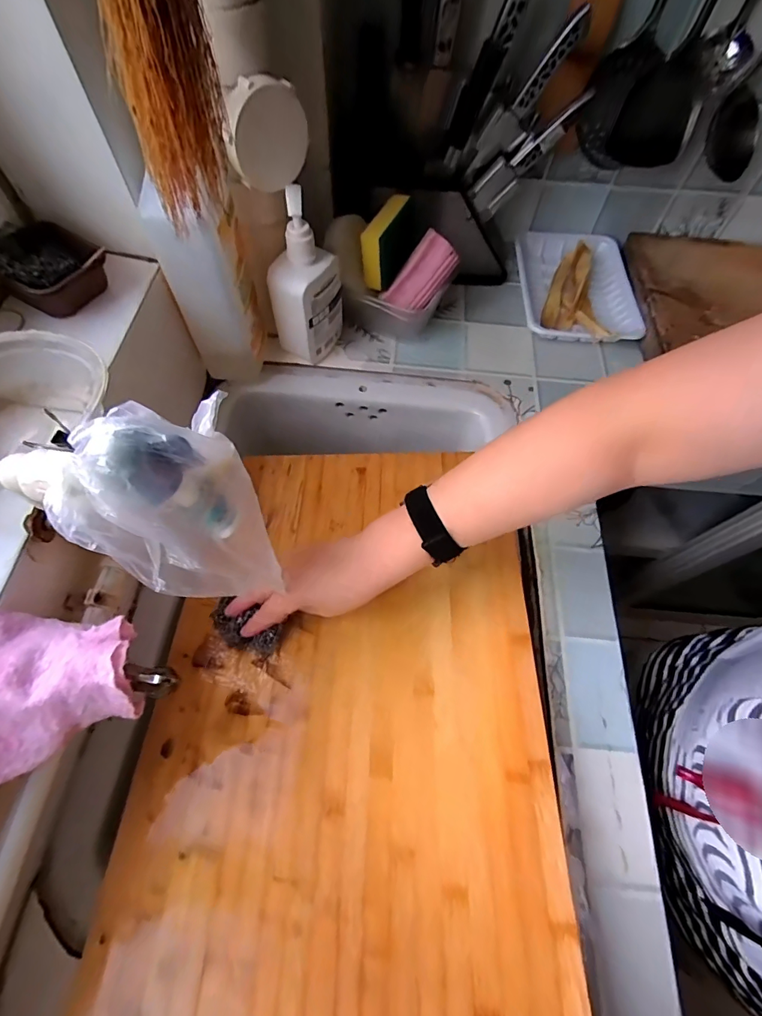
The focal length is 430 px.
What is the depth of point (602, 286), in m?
0.635
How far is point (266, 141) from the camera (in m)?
0.395
